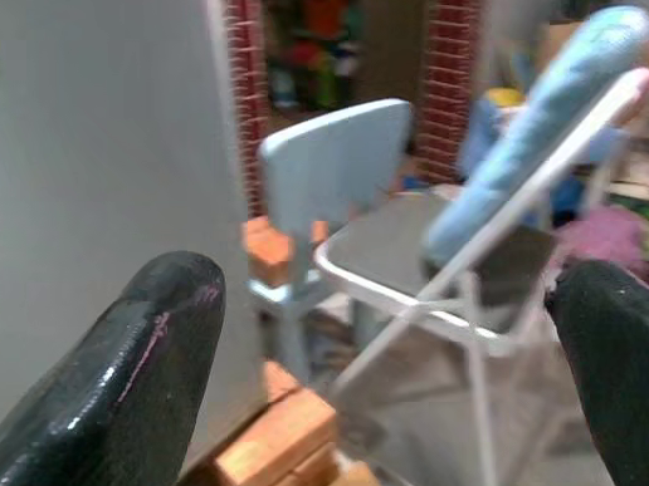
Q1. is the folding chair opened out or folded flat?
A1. the folding chair is opened out.

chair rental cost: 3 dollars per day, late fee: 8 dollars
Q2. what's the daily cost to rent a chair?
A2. 3 dollars per day

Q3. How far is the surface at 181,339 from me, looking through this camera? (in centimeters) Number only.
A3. 7.8

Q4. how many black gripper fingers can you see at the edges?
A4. there are two black gripper fingers.

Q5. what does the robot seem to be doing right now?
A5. moving through a cluttered room, holding nothing

